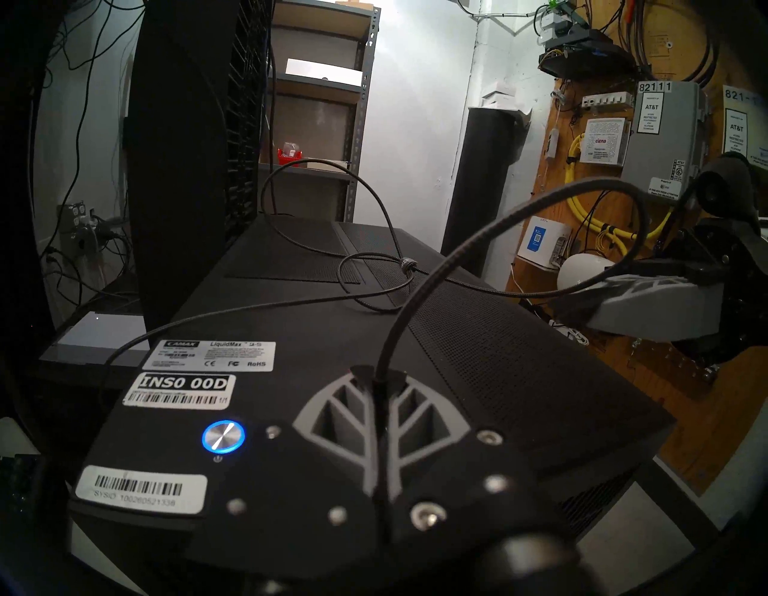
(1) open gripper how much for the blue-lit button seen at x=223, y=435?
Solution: 18 mm.
